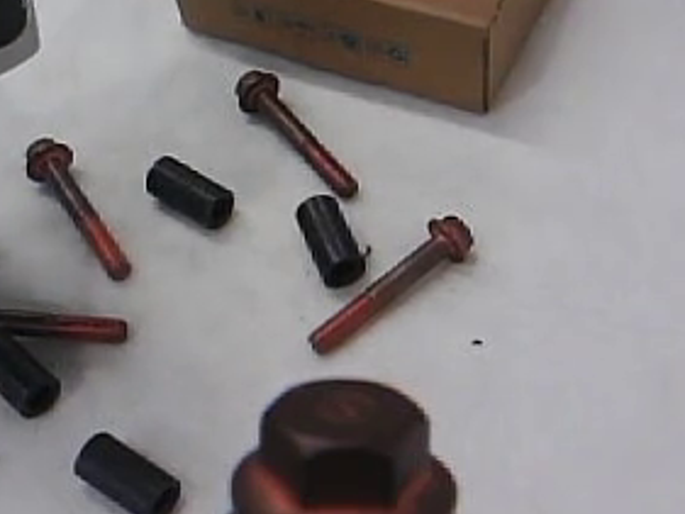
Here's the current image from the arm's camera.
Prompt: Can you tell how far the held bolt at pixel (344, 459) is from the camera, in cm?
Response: It's about 9.4 cm away.

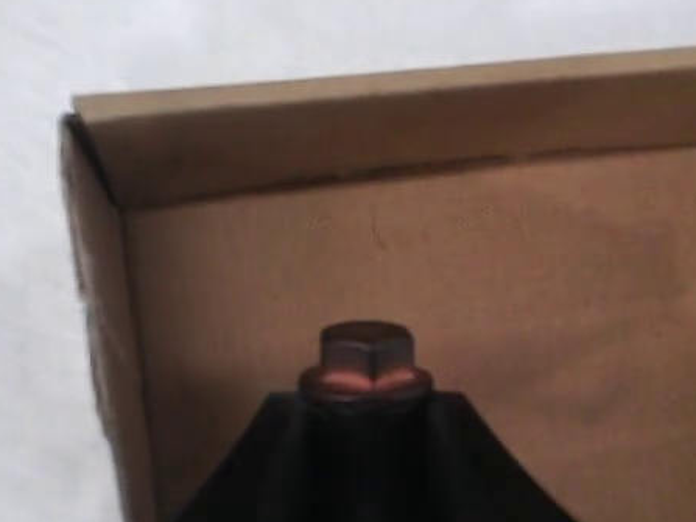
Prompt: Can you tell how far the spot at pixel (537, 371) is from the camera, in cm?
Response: It's about 17.7 cm away.

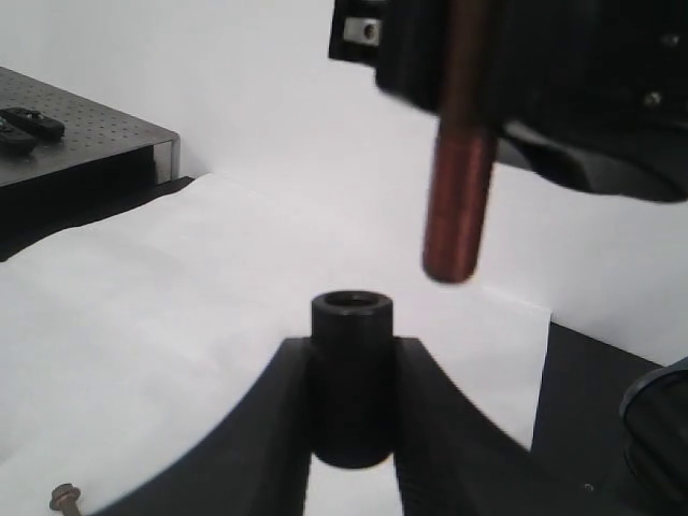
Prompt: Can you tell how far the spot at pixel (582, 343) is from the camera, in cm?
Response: It's about 68.7 cm away.

